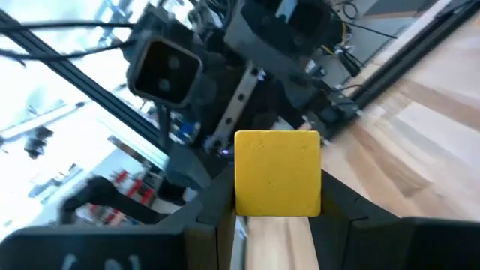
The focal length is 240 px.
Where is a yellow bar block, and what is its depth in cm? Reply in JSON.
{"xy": [277, 154], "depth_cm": 8.8}
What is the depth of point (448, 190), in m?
0.32
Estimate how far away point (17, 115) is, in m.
2.44
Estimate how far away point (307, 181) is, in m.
0.09
